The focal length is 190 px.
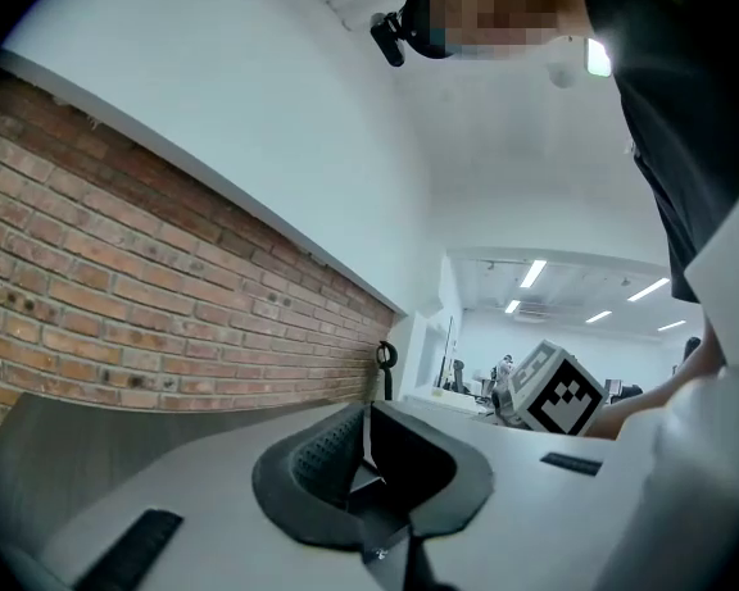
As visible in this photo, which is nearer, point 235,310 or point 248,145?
point 248,145

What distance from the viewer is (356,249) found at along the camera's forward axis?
117.5cm

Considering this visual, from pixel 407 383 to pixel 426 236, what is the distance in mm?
1706

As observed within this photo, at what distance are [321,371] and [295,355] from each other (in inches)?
10.13

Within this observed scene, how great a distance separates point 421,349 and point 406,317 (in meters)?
0.526

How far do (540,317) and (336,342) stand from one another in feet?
20.478

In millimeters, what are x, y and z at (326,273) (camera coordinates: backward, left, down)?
(-1184, 267, -137)

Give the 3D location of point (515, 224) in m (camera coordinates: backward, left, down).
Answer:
(-1.792, -1.599, -0.797)

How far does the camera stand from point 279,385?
92.4cm

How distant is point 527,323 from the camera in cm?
474.3

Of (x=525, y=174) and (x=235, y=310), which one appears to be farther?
(x=525, y=174)

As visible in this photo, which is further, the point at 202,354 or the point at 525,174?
the point at 525,174

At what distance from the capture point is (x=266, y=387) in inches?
33.90

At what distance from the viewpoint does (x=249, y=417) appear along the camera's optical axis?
0.698m

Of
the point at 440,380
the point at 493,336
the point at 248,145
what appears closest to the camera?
the point at 248,145

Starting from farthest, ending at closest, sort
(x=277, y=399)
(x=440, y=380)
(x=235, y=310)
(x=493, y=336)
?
(x=493, y=336), (x=440, y=380), (x=277, y=399), (x=235, y=310)

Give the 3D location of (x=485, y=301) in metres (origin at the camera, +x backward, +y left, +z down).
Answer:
(-5.179, -3.396, 0.159)

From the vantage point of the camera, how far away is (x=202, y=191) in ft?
1.844

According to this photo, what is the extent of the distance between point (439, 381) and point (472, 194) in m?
2.826

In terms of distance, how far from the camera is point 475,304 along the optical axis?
5.353 metres

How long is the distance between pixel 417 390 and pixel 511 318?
459.9 cm

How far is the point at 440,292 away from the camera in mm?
2095

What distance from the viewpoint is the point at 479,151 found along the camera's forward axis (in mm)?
1990
